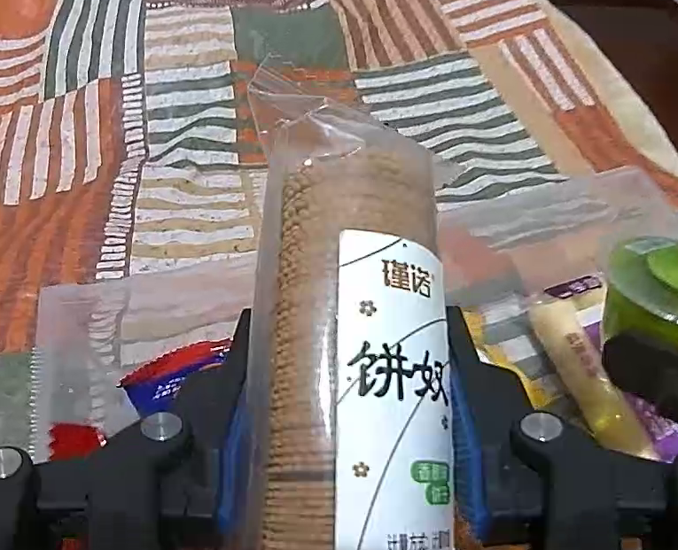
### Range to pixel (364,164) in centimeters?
approximately 10.6cm

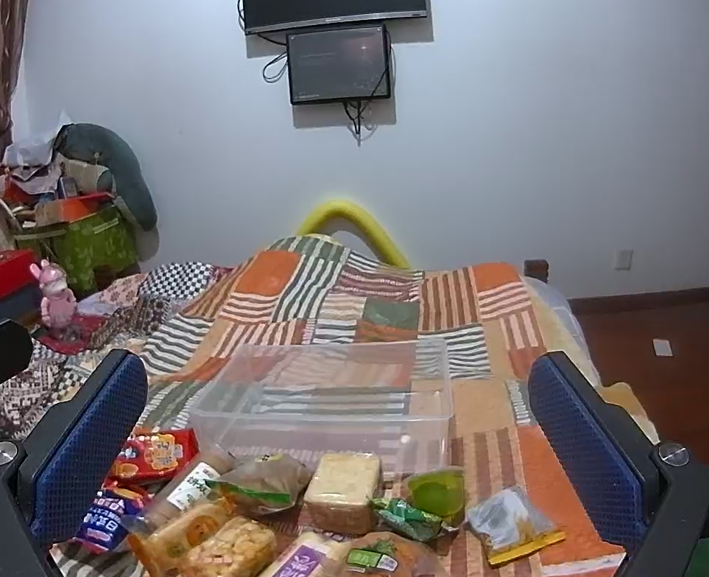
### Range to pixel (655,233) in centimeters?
approximately 172.1cm

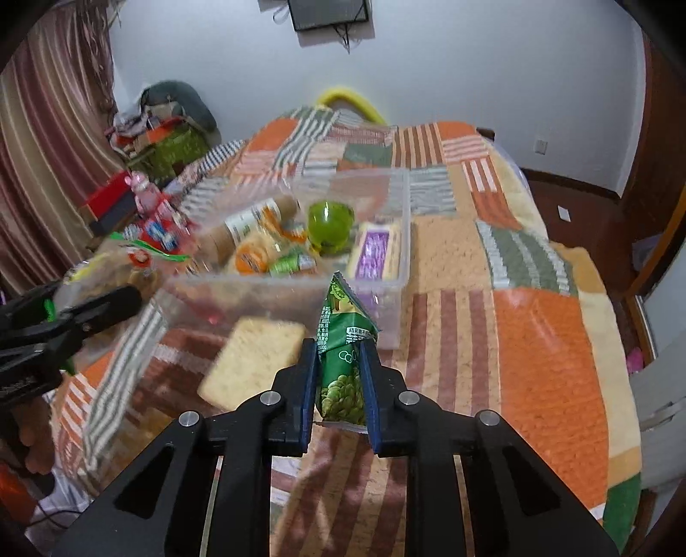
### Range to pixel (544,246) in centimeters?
approximately 20.8cm

